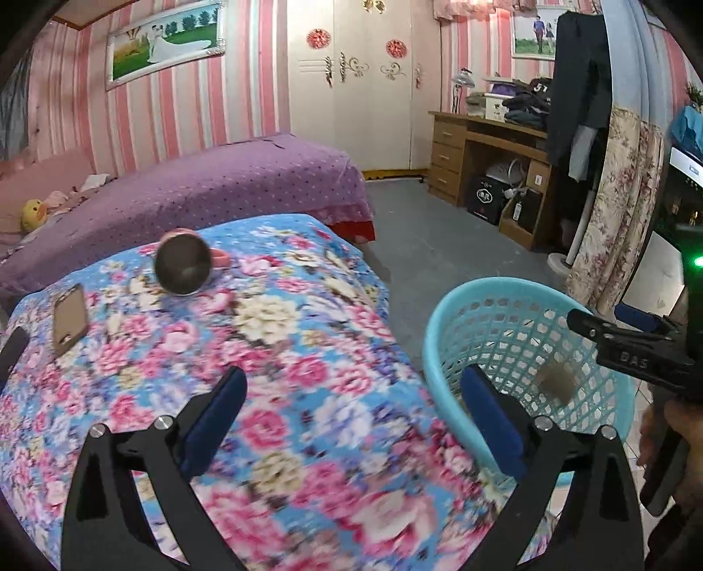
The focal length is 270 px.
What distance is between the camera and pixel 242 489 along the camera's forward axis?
0.423ft

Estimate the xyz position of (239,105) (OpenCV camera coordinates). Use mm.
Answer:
(-1136, -1847, 2095)

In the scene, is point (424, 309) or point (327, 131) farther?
point (327, 131)

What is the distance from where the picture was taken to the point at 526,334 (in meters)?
0.315

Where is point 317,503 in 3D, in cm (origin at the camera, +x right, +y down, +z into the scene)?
(-2.1, 13.2, 12.7)

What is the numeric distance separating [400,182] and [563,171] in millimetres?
1581

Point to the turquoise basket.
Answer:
[444, 352]

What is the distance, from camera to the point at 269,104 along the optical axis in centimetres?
222.1

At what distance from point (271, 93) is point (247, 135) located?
51.7 cm

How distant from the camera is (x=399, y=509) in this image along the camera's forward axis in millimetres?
122

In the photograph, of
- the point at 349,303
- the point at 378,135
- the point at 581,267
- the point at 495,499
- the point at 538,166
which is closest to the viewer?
the point at 495,499

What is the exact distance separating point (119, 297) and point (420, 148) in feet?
9.286

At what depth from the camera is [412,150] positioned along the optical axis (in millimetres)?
2465

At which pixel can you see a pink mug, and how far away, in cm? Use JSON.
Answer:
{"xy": [187, 264], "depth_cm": 30.5}

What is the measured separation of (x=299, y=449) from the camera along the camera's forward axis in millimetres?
155

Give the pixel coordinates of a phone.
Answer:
(69, 319)

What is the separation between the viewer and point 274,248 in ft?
1.162

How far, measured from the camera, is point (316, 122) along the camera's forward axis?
1.998m

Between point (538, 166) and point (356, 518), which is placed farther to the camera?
point (538, 166)

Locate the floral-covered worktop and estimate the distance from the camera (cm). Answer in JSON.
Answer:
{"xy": [273, 352], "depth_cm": 22.4}

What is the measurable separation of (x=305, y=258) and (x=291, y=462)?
0.244 m
